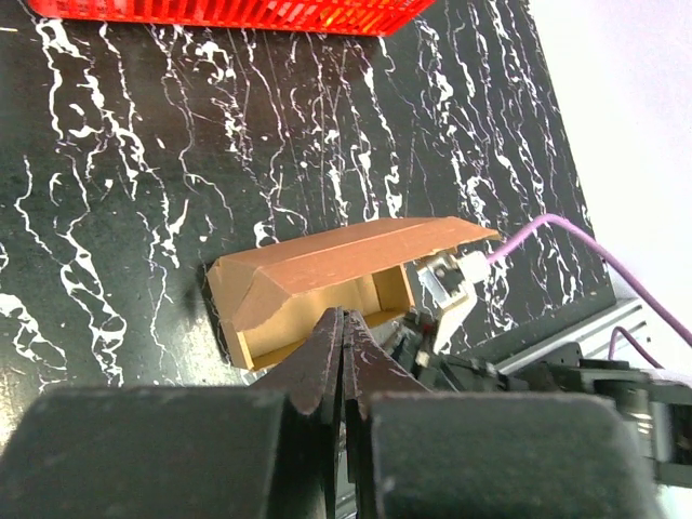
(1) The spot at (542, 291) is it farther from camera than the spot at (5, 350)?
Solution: yes
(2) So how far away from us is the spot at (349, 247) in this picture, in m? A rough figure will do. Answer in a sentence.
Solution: The image puts the spot at (349, 247) at a depth of 0.30 metres.
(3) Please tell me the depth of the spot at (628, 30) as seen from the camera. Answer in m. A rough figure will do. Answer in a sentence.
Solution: Along the camera's viewing axis, the spot at (628, 30) is 0.65 metres out.
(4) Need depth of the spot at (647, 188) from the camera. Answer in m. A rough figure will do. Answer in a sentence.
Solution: The z-distance from the camera to the spot at (647, 188) is 0.67 metres.
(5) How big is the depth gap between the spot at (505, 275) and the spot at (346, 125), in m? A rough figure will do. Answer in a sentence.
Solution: The distance from the camera to the spot at (505, 275) minus the distance to the spot at (346, 125) comes out to 0.09 metres.
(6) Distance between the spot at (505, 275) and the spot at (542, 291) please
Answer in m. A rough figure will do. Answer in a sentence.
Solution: Going straight from the spot at (505, 275) to the spot at (542, 291) covers 0.08 metres.
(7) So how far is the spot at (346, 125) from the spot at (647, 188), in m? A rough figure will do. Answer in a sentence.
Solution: The distance of the spot at (346, 125) from the spot at (647, 188) is about 0.52 metres.
